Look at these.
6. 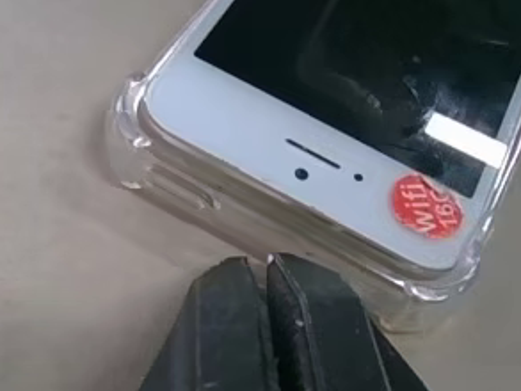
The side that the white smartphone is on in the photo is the right.
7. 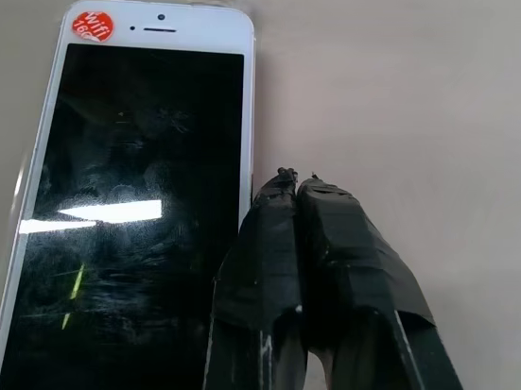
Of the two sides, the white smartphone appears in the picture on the left.
